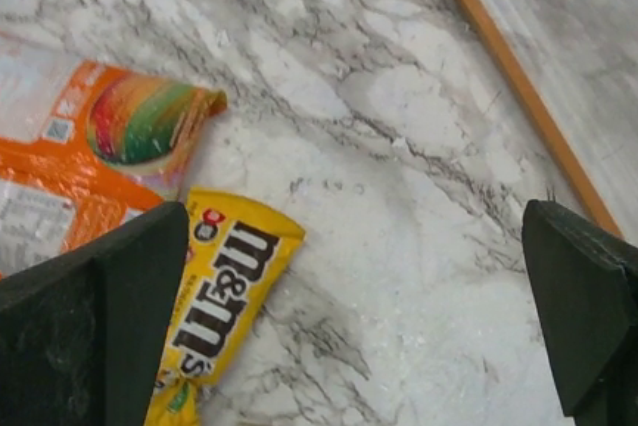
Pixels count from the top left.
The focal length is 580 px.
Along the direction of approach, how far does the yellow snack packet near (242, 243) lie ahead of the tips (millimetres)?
The axial distance from the jaws to the yellow snack packet near (242, 243) is 67 millimetres.
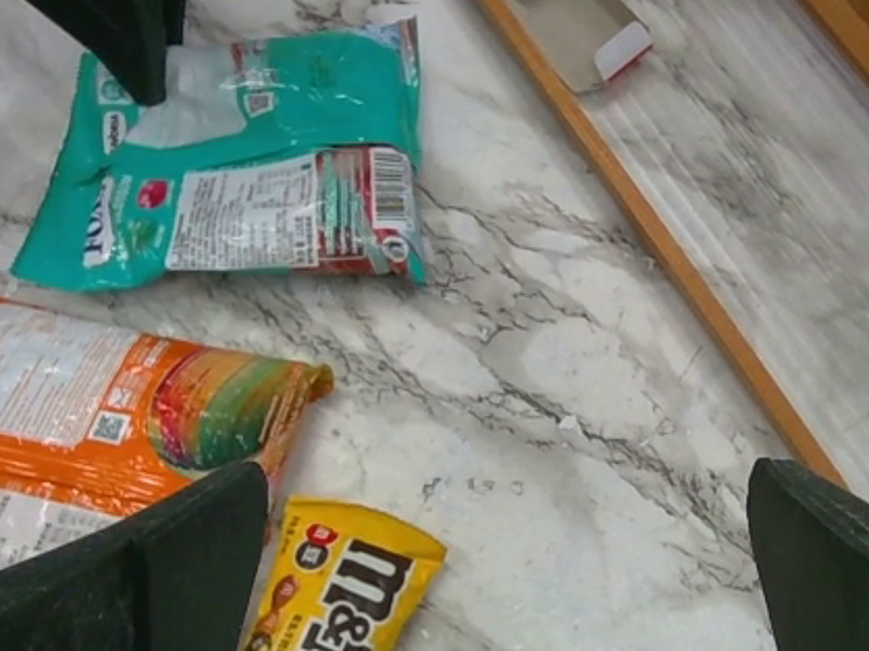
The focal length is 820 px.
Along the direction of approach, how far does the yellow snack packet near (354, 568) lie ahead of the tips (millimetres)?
The axial distance from the jaws to the yellow snack packet near (354, 568) is 59 millimetres.
